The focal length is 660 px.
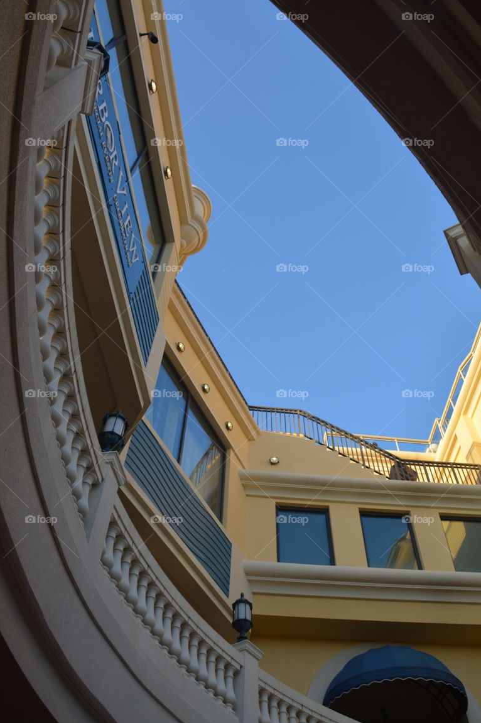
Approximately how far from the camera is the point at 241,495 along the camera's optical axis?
540 inches

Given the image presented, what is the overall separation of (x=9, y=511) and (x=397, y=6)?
3741mm

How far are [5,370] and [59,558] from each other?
153 cm

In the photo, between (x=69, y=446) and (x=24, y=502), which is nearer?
(x=24, y=502)

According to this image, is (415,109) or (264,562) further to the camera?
(264,562)

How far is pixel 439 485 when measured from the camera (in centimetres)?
1461

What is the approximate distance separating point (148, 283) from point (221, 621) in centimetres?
557

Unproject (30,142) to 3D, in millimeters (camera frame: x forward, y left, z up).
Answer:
(3874, 1236, 1288)

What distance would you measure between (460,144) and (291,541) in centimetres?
1085

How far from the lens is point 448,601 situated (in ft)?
40.0

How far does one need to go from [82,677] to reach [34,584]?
0.96 metres

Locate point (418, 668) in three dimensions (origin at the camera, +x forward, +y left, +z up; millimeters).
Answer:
(10249, -2772, -4778)

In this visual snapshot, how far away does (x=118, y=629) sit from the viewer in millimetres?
5411

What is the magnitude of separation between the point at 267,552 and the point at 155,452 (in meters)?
4.39

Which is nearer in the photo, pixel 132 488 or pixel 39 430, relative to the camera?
pixel 39 430

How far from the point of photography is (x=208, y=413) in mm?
13021

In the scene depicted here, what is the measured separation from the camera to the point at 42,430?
4.65 metres

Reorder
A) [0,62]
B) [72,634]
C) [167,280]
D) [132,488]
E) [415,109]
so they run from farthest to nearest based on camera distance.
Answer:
[167,280]
[132,488]
[72,634]
[415,109]
[0,62]

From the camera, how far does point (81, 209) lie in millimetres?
7099

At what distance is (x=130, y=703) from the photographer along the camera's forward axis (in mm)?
5367

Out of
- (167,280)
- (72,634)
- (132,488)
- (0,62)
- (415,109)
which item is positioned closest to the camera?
(0,62)

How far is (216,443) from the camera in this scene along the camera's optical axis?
44.2ft

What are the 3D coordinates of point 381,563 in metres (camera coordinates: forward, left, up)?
(13.31, -2.85, -4.08)
